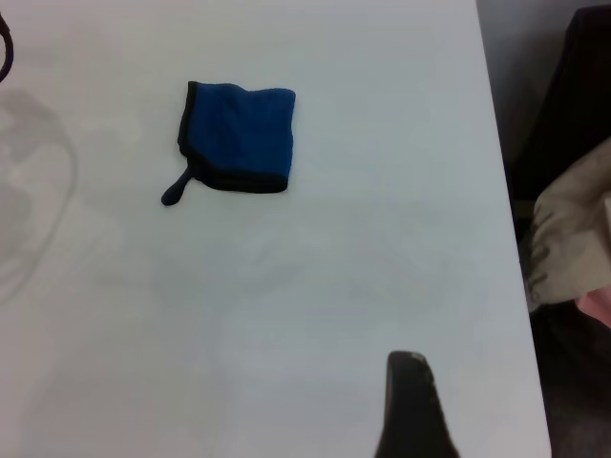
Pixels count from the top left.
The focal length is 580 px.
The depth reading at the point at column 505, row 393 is 46 cm.
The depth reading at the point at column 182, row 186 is 54 cm.
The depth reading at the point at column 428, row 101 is 60 cm.
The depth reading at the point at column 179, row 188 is 54 cm.
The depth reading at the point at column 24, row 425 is 44 cm.
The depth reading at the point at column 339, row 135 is 57 cm.
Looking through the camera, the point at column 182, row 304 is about 49 cm away.
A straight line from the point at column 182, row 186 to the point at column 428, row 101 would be 26 cm long.
